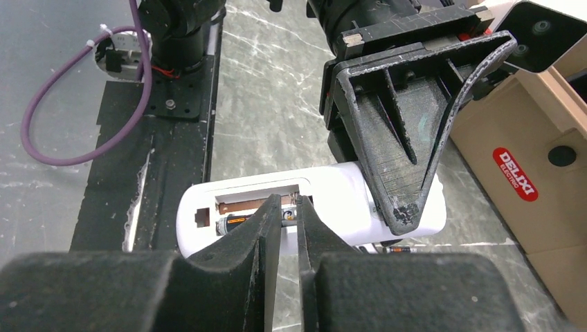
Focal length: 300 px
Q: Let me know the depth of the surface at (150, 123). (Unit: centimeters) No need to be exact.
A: 36 centimeters.
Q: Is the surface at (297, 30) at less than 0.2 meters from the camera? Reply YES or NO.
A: NO
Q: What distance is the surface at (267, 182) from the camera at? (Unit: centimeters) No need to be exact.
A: It's roughly 16 centimeters from the lens.
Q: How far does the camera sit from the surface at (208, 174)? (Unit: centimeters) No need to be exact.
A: It's about 36 centimeters away.
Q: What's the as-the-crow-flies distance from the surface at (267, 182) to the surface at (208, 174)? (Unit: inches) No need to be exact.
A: Around 9 inches.
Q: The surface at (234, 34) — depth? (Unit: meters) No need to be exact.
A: Close to 0.47 meters.
